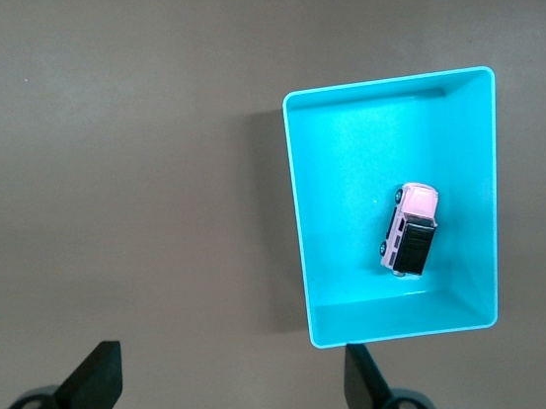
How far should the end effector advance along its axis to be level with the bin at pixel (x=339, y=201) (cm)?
39.5

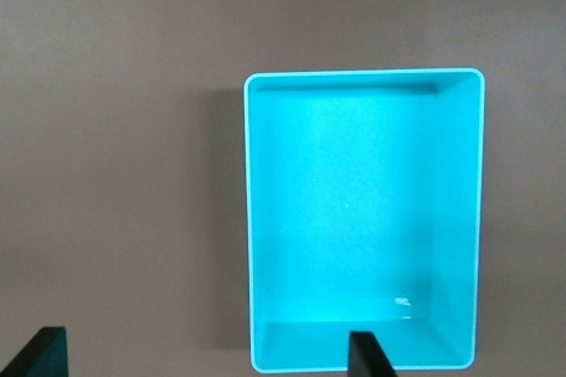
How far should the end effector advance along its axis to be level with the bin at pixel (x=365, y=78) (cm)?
34.6

